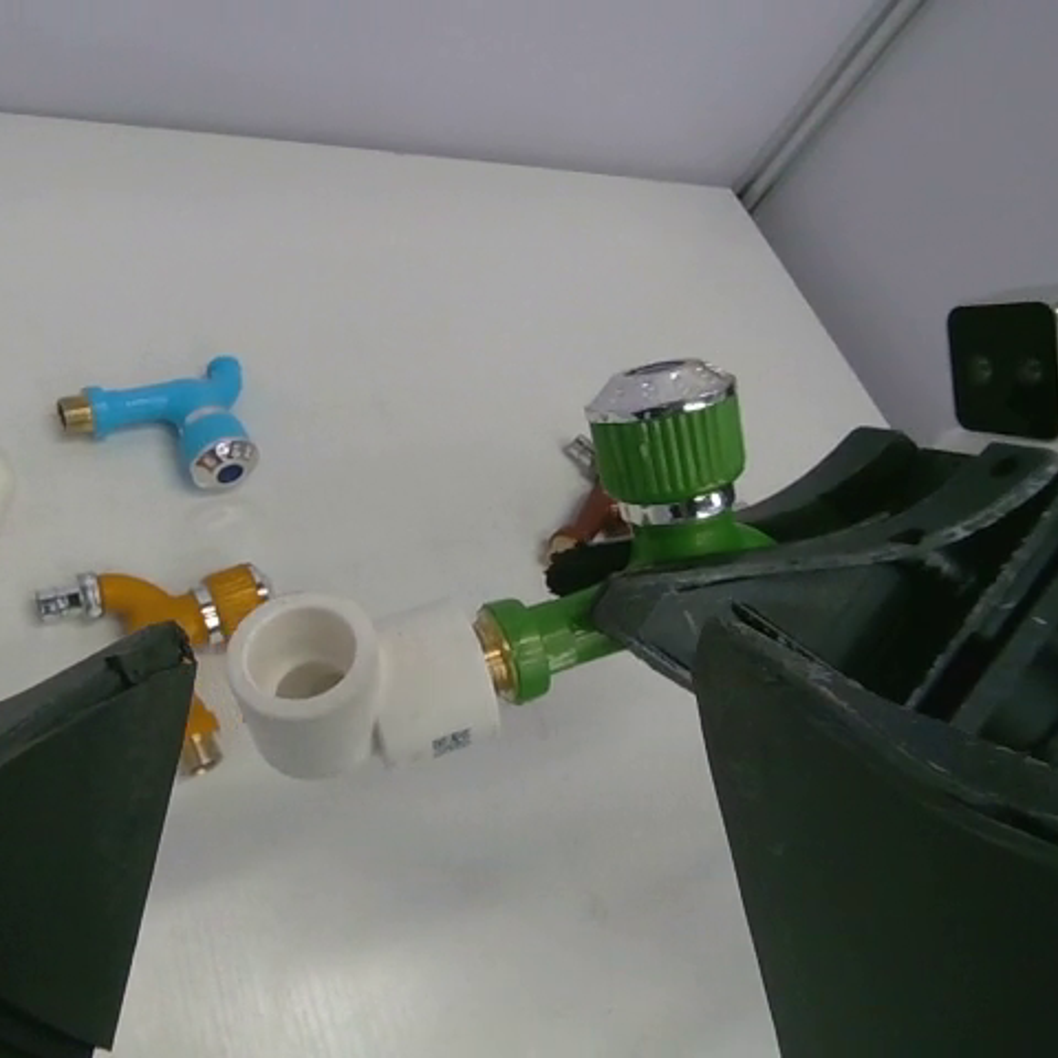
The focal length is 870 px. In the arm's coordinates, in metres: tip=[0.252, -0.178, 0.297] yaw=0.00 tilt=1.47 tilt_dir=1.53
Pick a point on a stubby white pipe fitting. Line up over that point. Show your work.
Stubby white pipe fitting: at (340, 688)
Spot straight below the gripper: (330, 774)
Offset right in the picture ≈ -0.004 m
Offset up in the picture ≈ 0.014 m
Picture right, in the arm's axes = (cos(yaw), sin(yaw)) = (cos(0.00), sin(0.00)) = (1.000, 0.000)
Picture up, in the arm's axes = (-sin(yaw), cos(yaw)) = (0.000, 1.000)
Move = offset right × picture right + offset up × picture up = -0.004 × (1.000, 0.000) + 0.014 × (0.000, 1.000) = (-0.004, 0.014) m
Target = tip + move = (0.252, -0.178) + (-0.004, 0.014) = (0.248, -0.164) m
Length of the move = √((-0.004)² + 0.014²) = 0.015 m
Lined up to begin with (within 0.02 m)? 0.015 < 0.02, so yes
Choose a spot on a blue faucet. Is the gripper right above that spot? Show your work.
Blue faucet: at (217, 450)
Spot straight below the gripper: (330, 774)
Offset right in the picture ≈ -0.032 m
Offset up in the picture ≈ 0.222 m
Picture right, in the arm's axes = (cos(yaw), sin(yaw)) = (cos(0.00), sin(0.00)) = (1.000, 0.000)
Picture up, in the arm's axes = (-sin(yaw), cos(yaw)) = (0.000, 1.000)
Move = offset right × picture right + offset up × picture up = -0.032 × (1.000, 0.000) + 0.222 × (0.000, 1.000) = (-0.032, 0.222) m
Target = tip + move = (0.252, -0.178) + (-0.032, 0.222) = (0.220, 0.044) m
Length of the move = √((-0.032)² + 0.222²) = 0.224 m
Lined up (within 0.02 m)? 0.224 ≥ 0.02, so no
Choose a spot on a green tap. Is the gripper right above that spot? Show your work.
Green tap: at (666, 428)
Spot straight below the gripper: (330, 774)
Offset right in the picture ≈ 0.060 m
Offset up in the picture ≈ 0.071 m
Picture right, in the arm's axes = (cos(yaw), sin(yaw)) = (cos(0.00), sin(0.00)) = (1.000, 0.000)
Picture up, in the arm's axes = (-sin(yaw), cos(yaw)) = (0.000, 1.000)
Move = offset right × picture right + offset up × picture up = 0.060 × (1.000, 0.000) + 0.071 × (0.000, 1.000) = (0.060, 0.071) m
Target = tip + move = (0.252, -0.178) + (0.060, 0.071) = (0.312, -0.107) m
Length of the move = √(0.060² + 0.071²) = 0.093 m
Lined up (within 0.02 m)? 0.093 ≥ 0.02, so no
